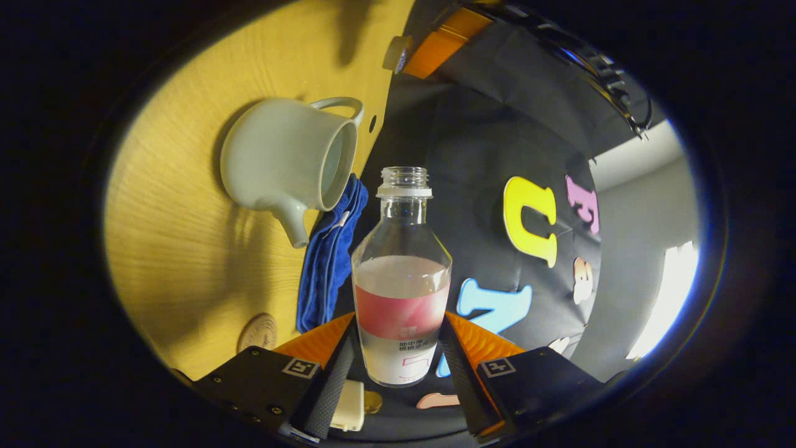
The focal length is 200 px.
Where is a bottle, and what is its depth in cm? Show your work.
Pixel: (402, 260)
Edge pixels: (352, 277), (449, 277)
Apparent span = 449 − 352 = 97 px
Physical span ≈ 5.3 cm
Depth = focal length × physical span / apparent span = 200 × 5.3 / 97 = 10.9 cm
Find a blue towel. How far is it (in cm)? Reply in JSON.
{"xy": [327, 262], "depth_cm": 17.4}
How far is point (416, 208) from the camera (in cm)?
10.6
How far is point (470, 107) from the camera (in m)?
0.478
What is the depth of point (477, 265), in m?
0.514
